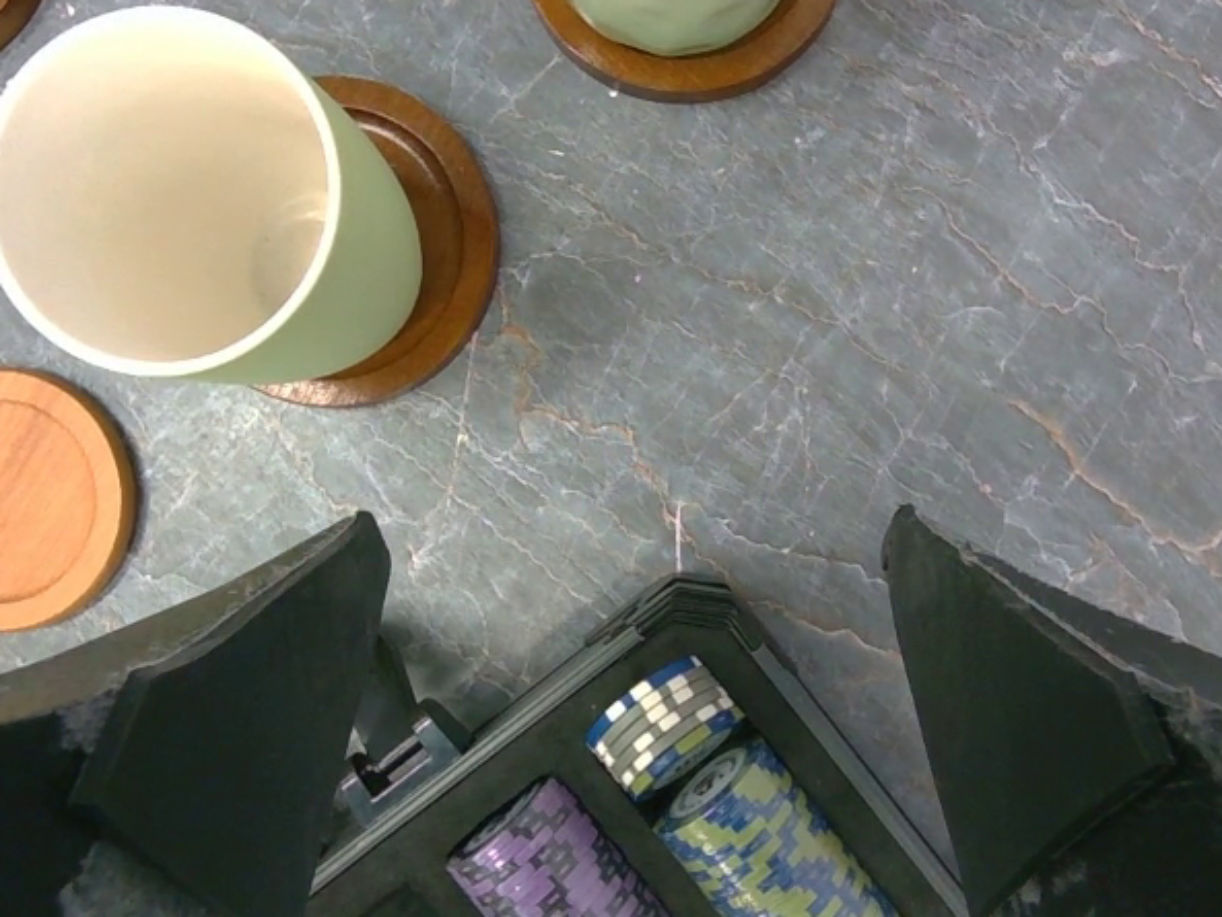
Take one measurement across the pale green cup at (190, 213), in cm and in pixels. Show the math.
Physical size ≈ 8.1 cm
Edges: (40, 331), (334, 102)
Size in the image = √((334 - 40)² + (331 - 102)²) = 373 px
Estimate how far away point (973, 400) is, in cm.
29.8
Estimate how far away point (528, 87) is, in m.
0.303
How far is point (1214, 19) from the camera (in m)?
0.296
